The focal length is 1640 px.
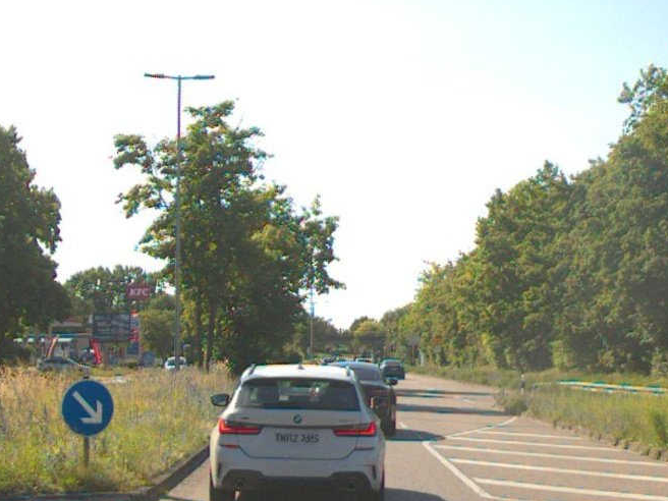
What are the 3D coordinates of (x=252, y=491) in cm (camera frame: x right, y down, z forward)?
(-81, 225, 1602)

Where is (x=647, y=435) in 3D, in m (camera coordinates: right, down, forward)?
(5.67, 3.19, 29.58)

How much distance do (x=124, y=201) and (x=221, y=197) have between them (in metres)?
3.73

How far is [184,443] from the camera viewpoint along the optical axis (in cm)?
2367

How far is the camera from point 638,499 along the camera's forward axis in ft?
61.0

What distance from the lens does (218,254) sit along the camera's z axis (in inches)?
2405

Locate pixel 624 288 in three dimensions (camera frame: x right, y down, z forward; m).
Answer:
(12.52, 1.57, 70.61)

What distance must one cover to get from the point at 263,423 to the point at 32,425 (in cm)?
589

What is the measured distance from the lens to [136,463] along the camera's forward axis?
748 inches

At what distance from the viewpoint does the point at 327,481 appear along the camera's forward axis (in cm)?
1568

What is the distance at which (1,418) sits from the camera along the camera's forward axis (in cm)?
1970

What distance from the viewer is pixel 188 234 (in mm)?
61720

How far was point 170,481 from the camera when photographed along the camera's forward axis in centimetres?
1925

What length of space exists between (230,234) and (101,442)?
41005mm

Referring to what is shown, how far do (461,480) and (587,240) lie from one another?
56.9m

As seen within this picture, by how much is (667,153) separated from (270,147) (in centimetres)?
2031

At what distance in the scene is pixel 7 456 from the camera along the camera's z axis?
57.7 ft
